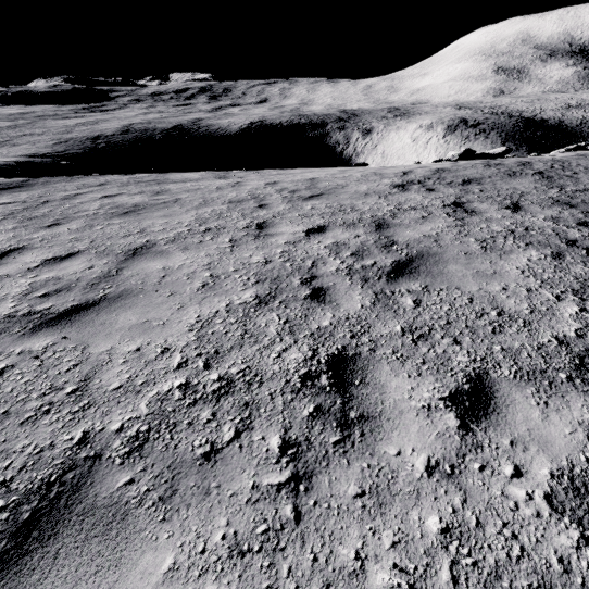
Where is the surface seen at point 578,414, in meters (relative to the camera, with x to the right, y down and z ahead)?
(2.07, 0.88, 2.51)

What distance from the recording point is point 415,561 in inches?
68.3

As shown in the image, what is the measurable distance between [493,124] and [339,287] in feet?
290

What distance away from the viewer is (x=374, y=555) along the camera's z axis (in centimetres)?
176

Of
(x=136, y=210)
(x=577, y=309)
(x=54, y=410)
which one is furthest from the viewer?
(x=136, y=210)

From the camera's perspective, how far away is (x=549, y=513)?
192cm

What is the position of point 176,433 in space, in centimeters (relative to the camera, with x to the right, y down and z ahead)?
(-85, 100, 247)

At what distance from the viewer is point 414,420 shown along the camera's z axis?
2.51 meters

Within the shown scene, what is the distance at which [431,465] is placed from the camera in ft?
7.19

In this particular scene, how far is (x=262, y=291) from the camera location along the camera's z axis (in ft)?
13.9

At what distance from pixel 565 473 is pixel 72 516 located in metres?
2.98

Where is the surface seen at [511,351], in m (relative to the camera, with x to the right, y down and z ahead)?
(1.97, 0.52, 3.14)

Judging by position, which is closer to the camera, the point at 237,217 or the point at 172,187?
the point at 237,217

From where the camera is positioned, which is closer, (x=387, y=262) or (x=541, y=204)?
(x=387, y=262)

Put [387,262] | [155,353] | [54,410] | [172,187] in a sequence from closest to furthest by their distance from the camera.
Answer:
[54,410] → [155,353] → [387,262] → [172,187]

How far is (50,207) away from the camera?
8.05 metres

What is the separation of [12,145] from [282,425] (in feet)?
341

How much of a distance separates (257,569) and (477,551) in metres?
1.14

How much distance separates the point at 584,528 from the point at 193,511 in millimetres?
2158

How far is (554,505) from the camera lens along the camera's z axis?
1953 mm

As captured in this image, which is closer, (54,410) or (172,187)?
(54,410)

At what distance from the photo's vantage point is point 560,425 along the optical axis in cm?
243

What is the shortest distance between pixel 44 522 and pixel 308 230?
512cm
